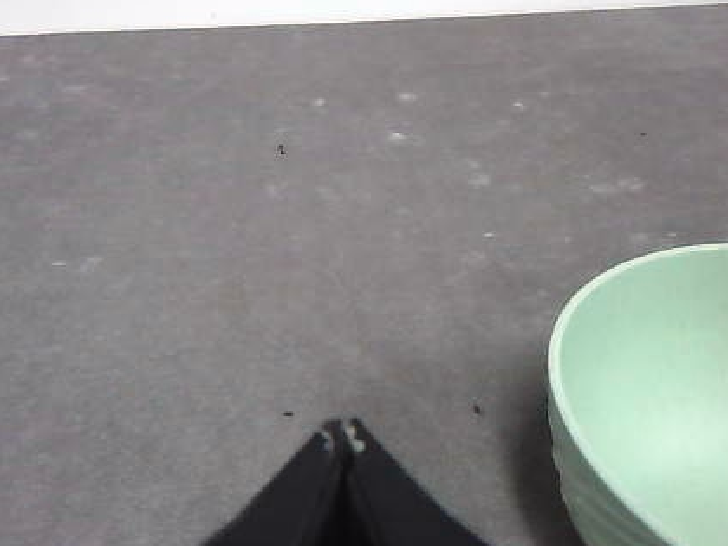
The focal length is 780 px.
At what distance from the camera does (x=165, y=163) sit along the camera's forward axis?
49.8 centimetres

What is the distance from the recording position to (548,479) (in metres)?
0.277

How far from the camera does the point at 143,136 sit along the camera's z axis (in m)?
0.537

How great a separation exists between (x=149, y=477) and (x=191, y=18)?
576mm

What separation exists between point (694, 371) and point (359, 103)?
368mm

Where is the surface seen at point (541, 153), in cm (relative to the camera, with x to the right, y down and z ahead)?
(11.3, -7.6, 50.5)

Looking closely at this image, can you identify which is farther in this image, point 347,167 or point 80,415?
point 347,167

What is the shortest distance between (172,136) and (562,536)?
385mm

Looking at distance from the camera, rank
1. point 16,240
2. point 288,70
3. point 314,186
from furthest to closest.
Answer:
point 288,70 → point 314,186 → point 16,240

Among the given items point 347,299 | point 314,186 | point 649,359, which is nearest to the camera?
point 649,359

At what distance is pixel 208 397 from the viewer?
313 millimetres

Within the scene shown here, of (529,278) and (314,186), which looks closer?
(529,278)

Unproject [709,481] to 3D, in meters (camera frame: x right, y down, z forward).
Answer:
(0.114, 0.069, 0.264)

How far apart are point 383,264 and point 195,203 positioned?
0.415 ft

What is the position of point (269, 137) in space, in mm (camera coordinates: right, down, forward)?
(-64, -91, 532)

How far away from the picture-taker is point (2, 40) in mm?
725

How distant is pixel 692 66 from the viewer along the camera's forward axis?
2.090ft

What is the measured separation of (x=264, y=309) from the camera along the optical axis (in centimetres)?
36.4

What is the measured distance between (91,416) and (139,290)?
8.8 cm

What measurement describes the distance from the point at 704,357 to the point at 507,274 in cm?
12.7

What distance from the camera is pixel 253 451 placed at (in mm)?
288

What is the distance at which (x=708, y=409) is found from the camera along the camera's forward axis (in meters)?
0.274
